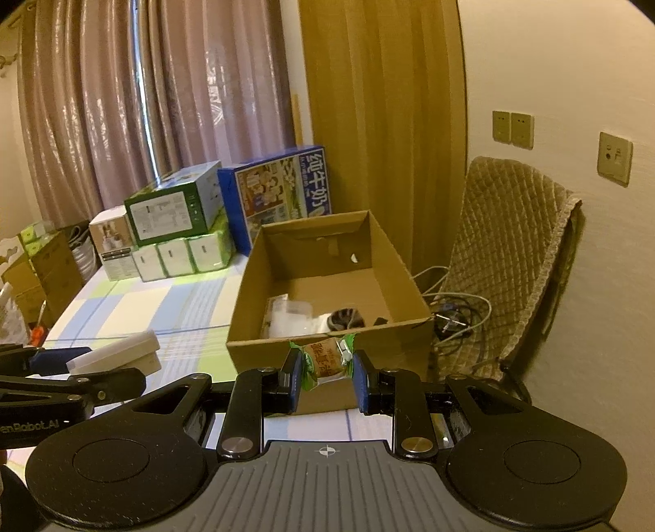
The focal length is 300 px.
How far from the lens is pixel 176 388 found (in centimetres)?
7.9

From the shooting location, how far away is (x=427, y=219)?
99.2 centimetres

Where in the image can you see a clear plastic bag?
[286,317]

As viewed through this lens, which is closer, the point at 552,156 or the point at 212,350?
the point at 212,350

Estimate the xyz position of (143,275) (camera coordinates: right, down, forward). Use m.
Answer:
(-0.477, -0.020, 0.697)

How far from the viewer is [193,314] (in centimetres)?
57.4

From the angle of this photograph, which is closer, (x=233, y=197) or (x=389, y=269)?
(x=389, y=269)

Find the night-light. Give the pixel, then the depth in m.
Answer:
(118, 358), 0.150 m

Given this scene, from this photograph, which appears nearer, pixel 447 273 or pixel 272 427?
pixel 272 427

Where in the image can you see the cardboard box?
(286,348)

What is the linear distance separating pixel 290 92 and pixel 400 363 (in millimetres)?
1525

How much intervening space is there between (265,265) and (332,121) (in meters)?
0.494

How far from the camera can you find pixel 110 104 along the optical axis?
119.1cm

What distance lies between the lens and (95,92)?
1115 mm

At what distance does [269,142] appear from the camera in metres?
1.527

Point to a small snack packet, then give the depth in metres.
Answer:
(325,360), 0.139 metres

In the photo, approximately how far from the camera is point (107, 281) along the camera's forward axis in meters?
0.732

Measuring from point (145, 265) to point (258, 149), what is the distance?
111.8 cm

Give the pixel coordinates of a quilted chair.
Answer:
(511, 254)

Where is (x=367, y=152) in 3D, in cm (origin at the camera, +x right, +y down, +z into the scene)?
(11.8, -38.7, 84.4)

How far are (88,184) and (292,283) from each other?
1.633 metres

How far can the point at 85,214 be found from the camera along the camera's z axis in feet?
4.825
